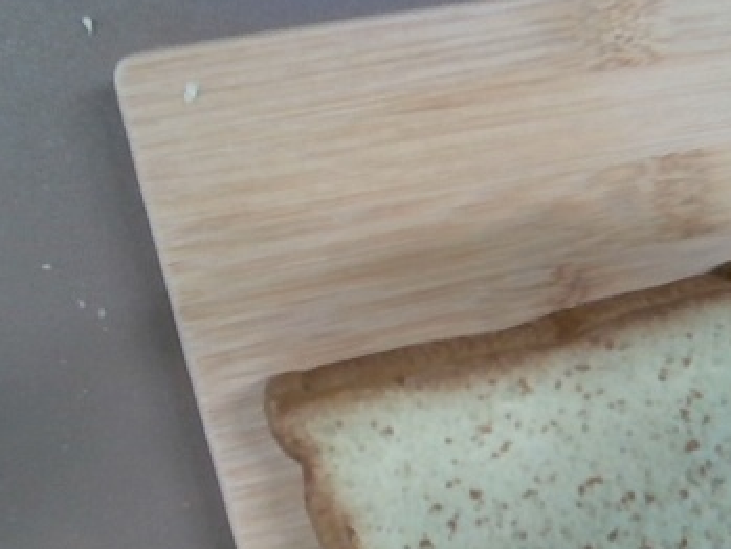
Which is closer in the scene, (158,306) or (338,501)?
(338,501)

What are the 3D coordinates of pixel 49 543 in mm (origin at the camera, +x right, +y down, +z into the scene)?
(-70, 60, 183)

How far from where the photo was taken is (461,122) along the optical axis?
16.6 centimetres

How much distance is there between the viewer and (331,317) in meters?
0.169

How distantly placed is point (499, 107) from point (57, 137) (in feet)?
0.290

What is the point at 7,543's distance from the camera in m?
0.182

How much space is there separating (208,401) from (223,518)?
0.035 metres

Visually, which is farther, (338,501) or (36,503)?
(36,503)

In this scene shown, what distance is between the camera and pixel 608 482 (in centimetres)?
16.1

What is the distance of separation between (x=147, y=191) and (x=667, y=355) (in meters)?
0.107

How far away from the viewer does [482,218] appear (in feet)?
0.556

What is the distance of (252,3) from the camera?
0.567ft

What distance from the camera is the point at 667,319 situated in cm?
15.9

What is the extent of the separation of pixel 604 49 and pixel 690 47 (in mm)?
19

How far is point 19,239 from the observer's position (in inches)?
6.84

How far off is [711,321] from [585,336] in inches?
1.06

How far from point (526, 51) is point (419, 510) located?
94mm

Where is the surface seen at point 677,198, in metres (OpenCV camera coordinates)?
(0.068, -0.017, 0.173)

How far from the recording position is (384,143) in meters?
0.165

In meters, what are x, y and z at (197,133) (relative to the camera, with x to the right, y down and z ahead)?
(-0.031, -0.026, 0.162)

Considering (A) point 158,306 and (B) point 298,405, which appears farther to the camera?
(A) point 158,306
